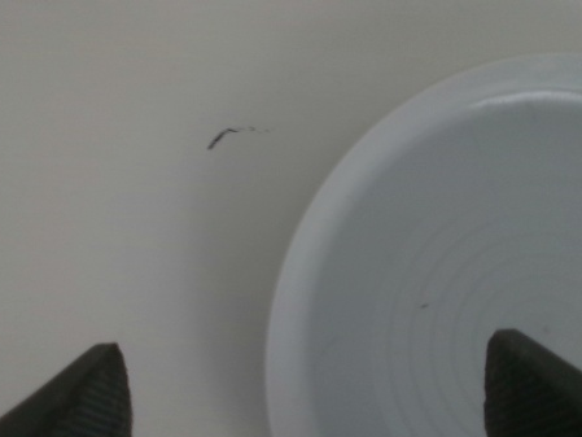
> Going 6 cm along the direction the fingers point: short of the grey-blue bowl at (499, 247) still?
yes
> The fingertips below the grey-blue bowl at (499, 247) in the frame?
yes
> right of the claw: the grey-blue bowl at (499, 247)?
yes
